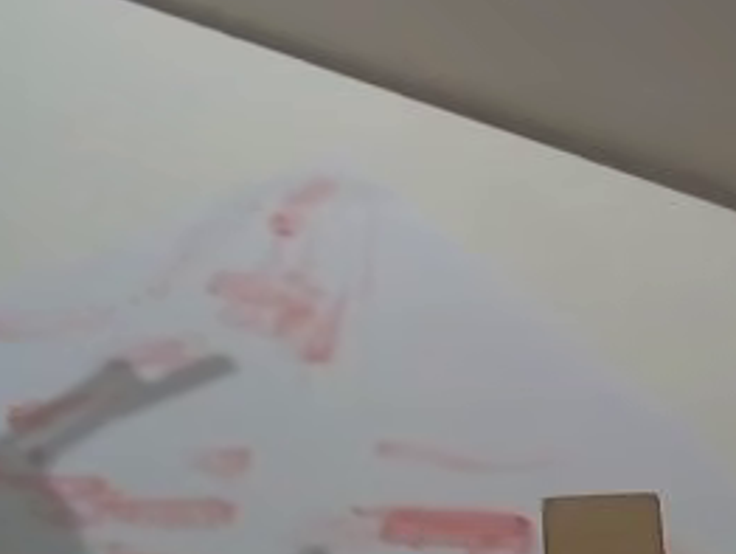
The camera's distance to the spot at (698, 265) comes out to 13.7 inches.
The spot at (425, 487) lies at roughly 12.0 inches from the camera.
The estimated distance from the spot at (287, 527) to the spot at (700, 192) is 8.4 inches.
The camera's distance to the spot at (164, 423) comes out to 13.4 inches.
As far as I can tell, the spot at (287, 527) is 12.0 inches from the camera.
